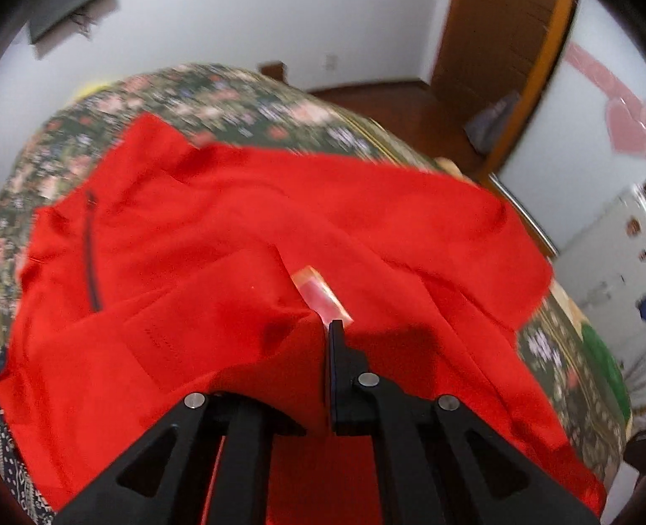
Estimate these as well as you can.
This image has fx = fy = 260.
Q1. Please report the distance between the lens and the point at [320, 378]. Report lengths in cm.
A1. The point at [320, 378] appears at a camera distance of 9 cm.

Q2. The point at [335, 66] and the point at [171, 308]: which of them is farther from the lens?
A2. Of the point at [335, 66] and the point at [171, 308], the one farther from the camera is the point at [335, 66].

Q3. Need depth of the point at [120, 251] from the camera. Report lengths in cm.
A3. The scene depth at the point at [120, 251] is 14 cm.

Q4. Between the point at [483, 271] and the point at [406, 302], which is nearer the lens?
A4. For the point at [406, 302] versus the point at [483, 271], closer to the camera is the point at [406, 302].

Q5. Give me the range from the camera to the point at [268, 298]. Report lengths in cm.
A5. In this image, the depth of the point at [268, 298] is roughly 13 cm.

